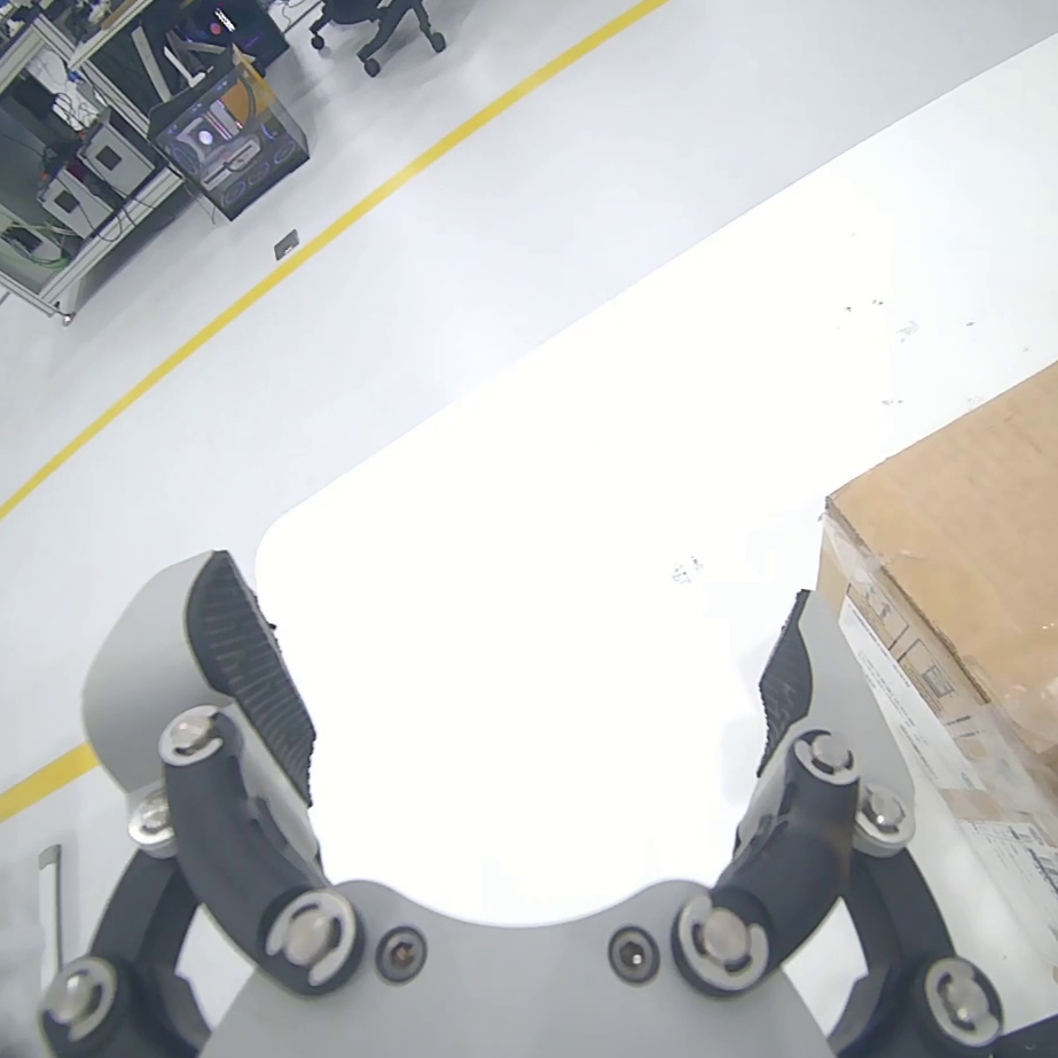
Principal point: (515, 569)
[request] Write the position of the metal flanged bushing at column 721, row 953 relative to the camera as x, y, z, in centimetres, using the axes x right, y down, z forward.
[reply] [2.1, 4.2, 5.8]
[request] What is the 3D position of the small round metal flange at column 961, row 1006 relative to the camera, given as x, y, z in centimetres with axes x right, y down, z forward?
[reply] [5.4, 5.5, 6.3]
